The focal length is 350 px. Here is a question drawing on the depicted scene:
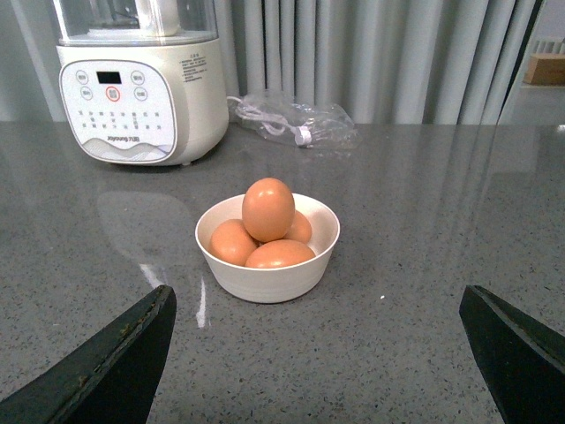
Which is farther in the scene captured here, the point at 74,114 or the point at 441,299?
the point at 74,114

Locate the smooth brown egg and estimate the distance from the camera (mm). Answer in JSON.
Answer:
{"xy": [267, 208], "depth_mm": 267}

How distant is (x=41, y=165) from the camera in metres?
0.533

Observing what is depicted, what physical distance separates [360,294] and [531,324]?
0.211m

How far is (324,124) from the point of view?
0.576 m

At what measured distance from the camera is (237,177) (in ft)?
1.593

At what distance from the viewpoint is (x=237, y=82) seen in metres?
0.692

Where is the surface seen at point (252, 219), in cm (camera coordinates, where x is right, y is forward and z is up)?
(-2.4, 27.2, -0.2)

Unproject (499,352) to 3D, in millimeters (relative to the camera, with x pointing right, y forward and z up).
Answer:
(53, 85, -33)

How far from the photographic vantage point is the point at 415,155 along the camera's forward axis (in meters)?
0.558

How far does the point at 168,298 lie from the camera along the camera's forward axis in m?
0.094

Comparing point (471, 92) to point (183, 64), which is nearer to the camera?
point (183, 64)

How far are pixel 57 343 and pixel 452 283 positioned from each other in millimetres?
312

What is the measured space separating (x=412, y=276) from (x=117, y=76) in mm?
402

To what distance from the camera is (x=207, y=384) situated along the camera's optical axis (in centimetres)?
22.1

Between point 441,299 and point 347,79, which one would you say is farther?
point 347,79

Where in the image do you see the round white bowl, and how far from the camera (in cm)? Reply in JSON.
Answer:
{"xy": [266, 284], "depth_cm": 25.5}

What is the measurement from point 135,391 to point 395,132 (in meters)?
0.662

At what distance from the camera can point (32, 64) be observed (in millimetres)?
701
